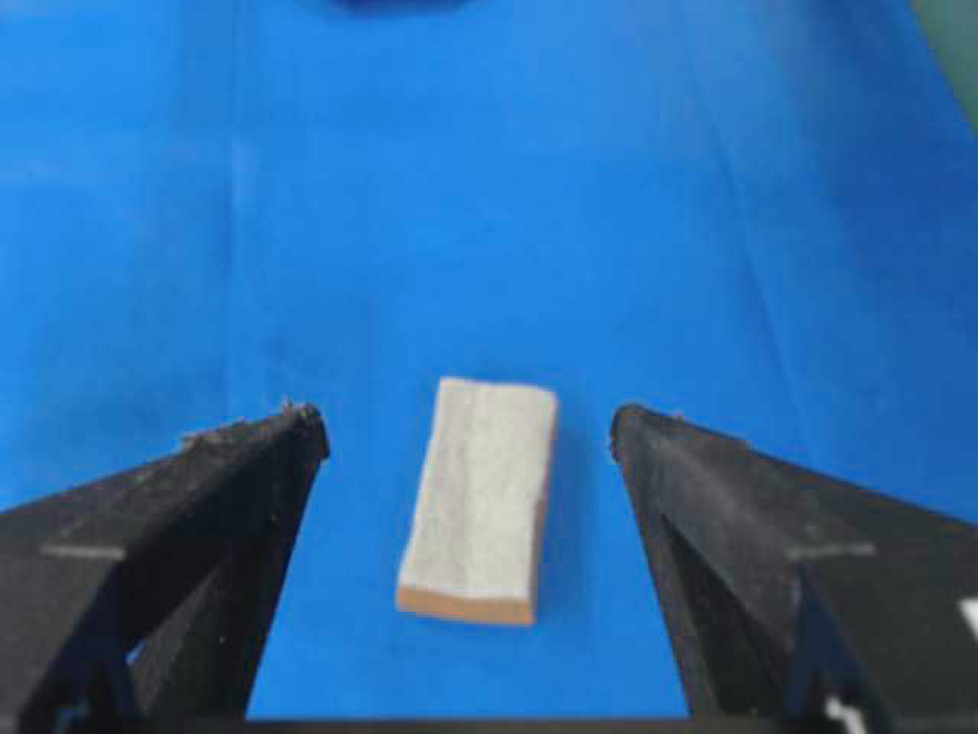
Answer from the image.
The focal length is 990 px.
Prompt: Give an estimate of the overall length of the sponge.
Response: 11.0 centimeters.

Prompt: Not the length, the width: how wide is the sponge?
Response: 5.5 centimeters.

Prompt: In this picture, how far from the camera is the sponge?
Response: 42.7 centimeters.

